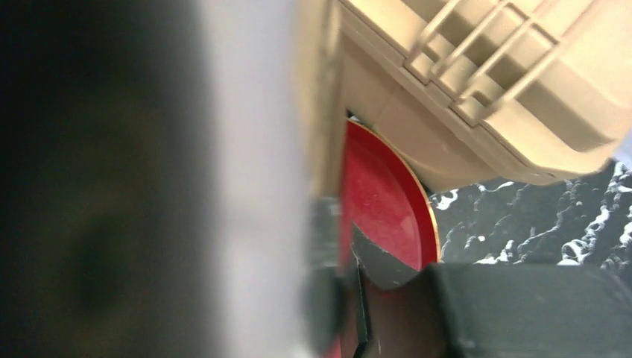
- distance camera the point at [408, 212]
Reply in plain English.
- The point at [408, 212] has a depth from the camera of 35cm.
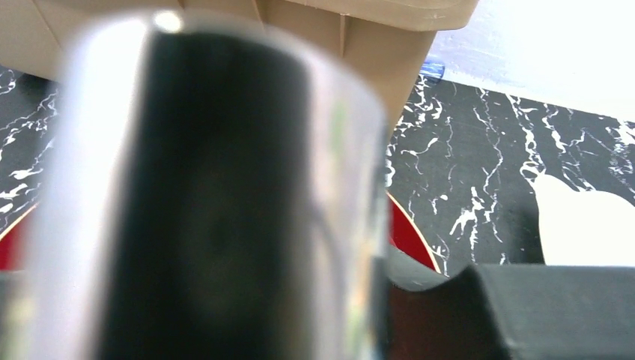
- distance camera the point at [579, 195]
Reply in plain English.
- The point at [579, 195] has a depth from the camera of 28cm.
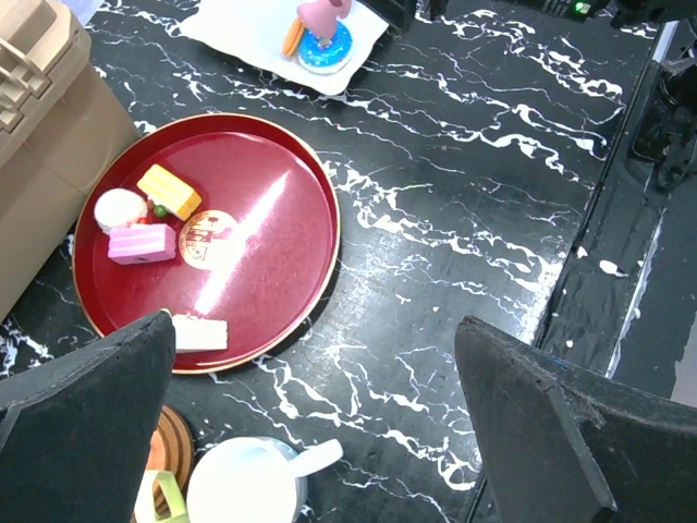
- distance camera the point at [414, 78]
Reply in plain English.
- The point at [414, 78] has a depth from the camera of 58cm.
